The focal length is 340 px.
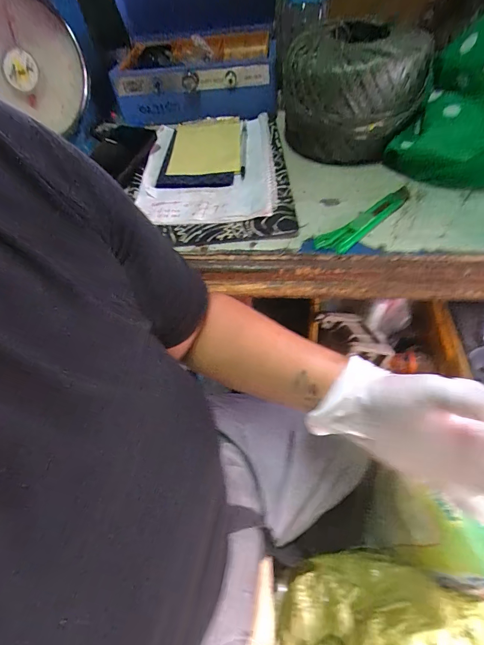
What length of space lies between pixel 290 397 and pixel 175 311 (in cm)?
12.5

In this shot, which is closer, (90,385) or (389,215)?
(90,385)

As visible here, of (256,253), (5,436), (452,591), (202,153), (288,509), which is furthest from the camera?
(452,591)

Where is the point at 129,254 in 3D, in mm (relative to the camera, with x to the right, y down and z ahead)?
(-71, -43, 216)

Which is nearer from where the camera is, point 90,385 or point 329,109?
point 90,385

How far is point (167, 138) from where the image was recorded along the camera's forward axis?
1.793 ft

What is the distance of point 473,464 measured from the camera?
22.8 cm

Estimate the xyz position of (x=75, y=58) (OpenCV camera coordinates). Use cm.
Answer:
(-24.9, -39.6, 51.1)

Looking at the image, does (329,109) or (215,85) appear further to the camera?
(215,85)

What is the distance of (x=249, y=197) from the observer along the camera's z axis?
1.429ft

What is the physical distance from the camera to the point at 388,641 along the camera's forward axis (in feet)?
1.669

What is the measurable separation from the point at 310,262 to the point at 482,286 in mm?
192

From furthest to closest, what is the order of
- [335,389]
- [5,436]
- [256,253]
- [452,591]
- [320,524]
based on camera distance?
[320,524] > [452,591] > [256,253] > [335,389] > [5,436]

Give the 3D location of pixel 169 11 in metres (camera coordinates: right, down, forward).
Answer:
(-0.124, -0.534, 0.585)

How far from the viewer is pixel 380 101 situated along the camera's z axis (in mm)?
409

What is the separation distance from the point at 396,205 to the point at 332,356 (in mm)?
243

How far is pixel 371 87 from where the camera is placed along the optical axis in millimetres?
402

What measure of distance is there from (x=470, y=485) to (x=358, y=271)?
0.229 metres

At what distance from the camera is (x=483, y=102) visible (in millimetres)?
388

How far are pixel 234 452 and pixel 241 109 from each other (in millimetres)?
526

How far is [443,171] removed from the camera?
1.394 ft

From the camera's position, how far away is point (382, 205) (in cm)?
41.6

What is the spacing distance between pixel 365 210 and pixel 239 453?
345mm
